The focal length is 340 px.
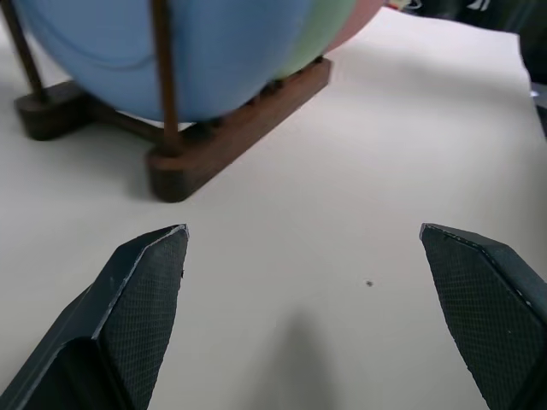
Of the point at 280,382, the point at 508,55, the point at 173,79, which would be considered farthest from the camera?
the point at 508,55

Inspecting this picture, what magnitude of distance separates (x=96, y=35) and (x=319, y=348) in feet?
0.526

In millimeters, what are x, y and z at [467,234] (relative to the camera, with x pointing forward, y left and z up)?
(84, -49, -7)

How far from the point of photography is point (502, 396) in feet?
0.216

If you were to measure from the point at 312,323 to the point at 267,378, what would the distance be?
0.027 meters

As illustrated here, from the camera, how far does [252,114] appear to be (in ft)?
0.691

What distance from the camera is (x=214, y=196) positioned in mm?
177

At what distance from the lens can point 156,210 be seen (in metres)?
0.164

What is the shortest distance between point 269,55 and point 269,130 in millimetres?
93

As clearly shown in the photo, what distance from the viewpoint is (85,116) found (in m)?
0.206

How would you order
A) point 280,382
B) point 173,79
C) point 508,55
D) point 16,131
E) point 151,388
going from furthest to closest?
point 508,55, point 16,131, point 173,79, point 280,382, point 151,388

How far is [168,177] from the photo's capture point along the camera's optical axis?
161mm

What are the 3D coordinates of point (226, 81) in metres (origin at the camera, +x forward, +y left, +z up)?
(0.147, 0.021, 0.055)

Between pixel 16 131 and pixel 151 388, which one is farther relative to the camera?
pixel 16 131

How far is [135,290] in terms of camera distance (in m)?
0.067

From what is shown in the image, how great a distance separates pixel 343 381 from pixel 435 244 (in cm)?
5.6

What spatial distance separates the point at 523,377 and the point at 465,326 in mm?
18

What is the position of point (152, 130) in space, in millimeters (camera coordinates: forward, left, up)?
(195, 70, 44)

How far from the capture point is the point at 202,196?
0.176m

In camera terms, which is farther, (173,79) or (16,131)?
(16,131)

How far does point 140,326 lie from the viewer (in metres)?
0.069

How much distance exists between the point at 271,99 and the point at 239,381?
0.178 m
